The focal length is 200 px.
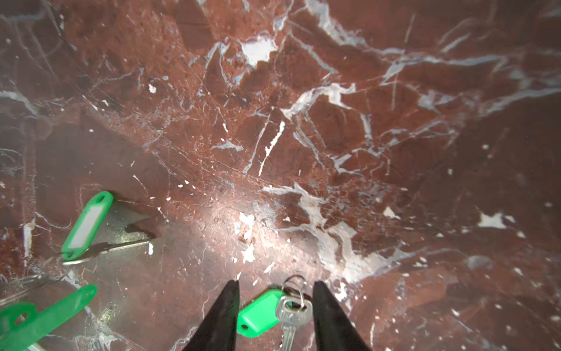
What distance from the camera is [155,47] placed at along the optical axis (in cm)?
13.2

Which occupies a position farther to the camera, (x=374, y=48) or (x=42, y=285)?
(x=42, y=285)

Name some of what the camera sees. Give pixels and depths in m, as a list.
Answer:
- green tag (261, 313): 0.143 m

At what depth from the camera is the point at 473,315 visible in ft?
0.376

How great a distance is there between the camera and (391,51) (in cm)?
10.4

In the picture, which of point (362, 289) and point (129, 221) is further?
point (129, 221)

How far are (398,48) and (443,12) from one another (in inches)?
0.91

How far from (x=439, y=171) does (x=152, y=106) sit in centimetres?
18.3

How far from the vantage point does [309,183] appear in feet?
0.406

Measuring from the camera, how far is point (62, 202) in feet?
0.568

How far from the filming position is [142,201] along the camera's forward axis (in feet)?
0.505

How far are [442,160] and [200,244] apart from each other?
0.532 feet

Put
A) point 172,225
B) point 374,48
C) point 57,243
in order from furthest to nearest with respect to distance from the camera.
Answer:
point 57,243
point 172,225
point 374,48

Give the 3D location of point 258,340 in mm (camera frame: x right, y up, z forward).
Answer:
(-11, -117, 150)

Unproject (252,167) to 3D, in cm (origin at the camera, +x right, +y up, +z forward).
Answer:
(-1.4, 0.6, 13.0)

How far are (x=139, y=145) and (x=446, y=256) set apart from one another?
212 millimetres

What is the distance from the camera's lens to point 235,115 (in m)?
0.127

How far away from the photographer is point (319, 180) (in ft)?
0.400
